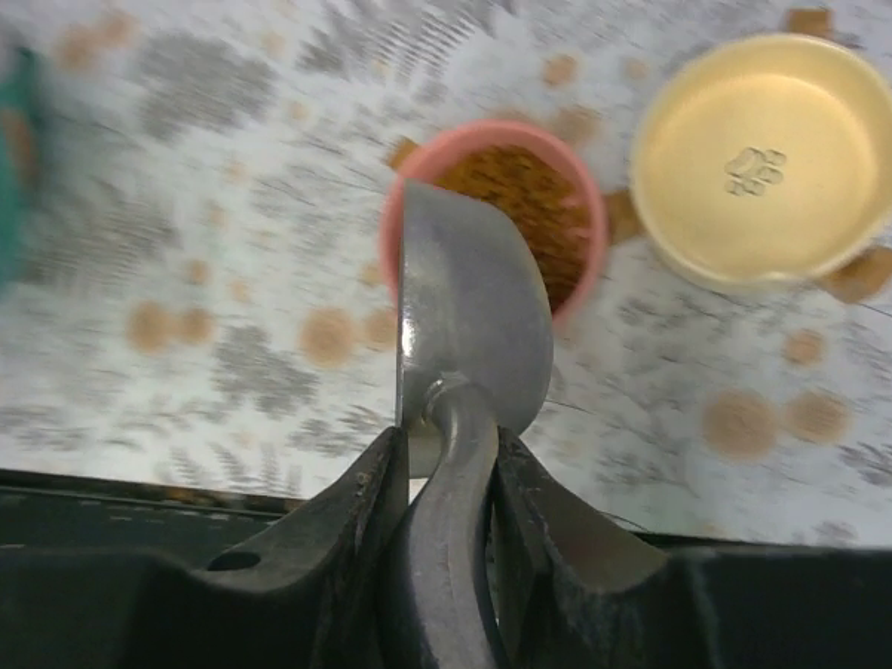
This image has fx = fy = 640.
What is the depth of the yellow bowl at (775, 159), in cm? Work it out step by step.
Actual span ~ 12.7 cm
Edge pixels: (712, 51), (829, 271)
Span in pixels = sqrt((829 - 712)**2 + (271 - 51)**2) = 249 px
Distance from the camera = focal length * actual span / span in pixels = 640 * 12.7 / 249 = 32.6 cm
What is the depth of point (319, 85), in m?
0.45
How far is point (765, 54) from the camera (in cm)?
32.6
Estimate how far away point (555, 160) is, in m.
0.35
